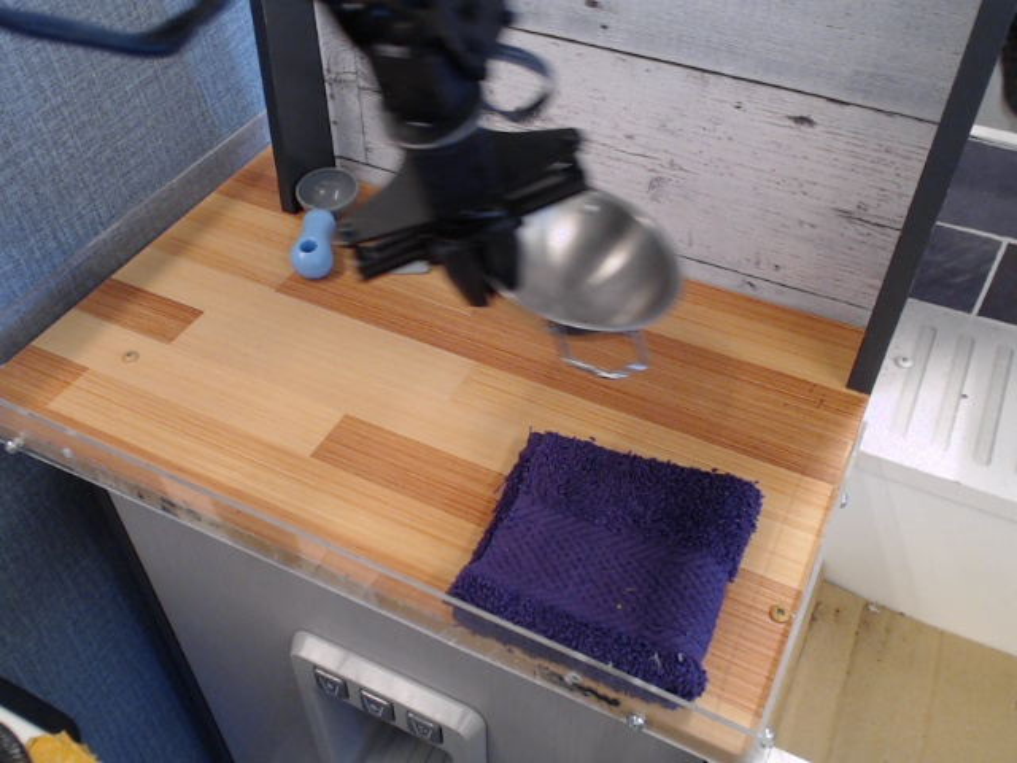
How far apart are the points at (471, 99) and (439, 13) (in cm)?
3.4
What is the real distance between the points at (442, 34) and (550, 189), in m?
0.100
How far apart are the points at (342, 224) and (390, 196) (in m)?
0.022
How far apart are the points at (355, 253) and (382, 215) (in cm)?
2.4
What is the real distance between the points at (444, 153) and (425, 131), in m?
0.019
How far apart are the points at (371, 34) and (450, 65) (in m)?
0.027
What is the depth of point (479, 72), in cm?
32.2
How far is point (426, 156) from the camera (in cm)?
34.6
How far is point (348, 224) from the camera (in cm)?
37.6
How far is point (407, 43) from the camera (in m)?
0.305
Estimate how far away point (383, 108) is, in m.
0.339
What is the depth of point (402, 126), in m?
0.333
